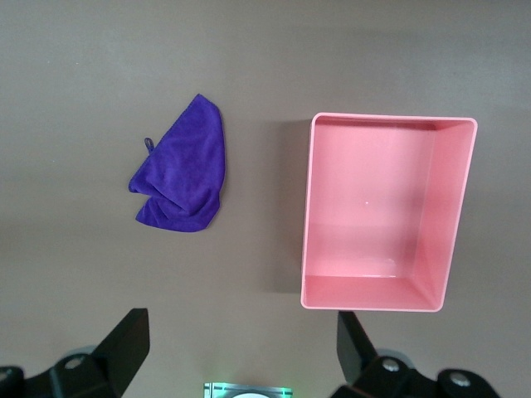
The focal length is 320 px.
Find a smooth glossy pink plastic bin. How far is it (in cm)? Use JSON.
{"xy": [387, 174], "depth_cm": 57.7}
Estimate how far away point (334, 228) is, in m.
0.605
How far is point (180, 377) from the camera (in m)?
0.707
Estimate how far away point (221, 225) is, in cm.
61.3
